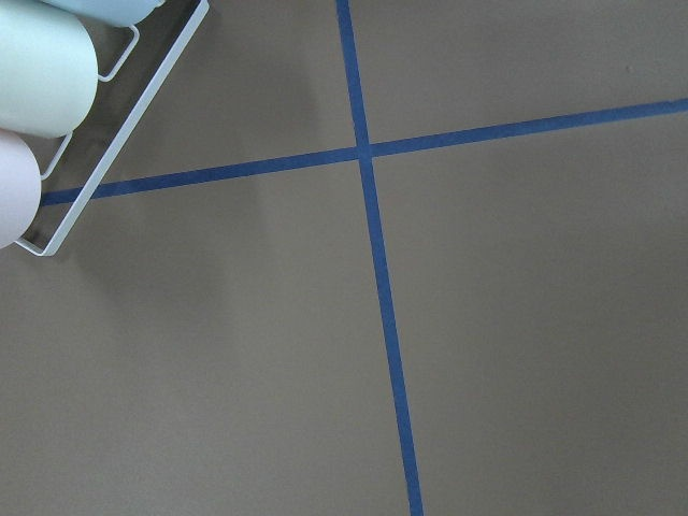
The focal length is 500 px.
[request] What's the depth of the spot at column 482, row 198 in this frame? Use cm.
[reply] 38.0 cm
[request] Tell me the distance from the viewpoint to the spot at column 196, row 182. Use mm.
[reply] 381 mm
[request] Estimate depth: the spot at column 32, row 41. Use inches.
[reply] 10.1 in
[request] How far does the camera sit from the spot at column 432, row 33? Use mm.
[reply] 377 mm
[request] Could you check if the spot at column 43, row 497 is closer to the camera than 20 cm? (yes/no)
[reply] no
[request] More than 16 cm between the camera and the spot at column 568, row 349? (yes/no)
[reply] yes
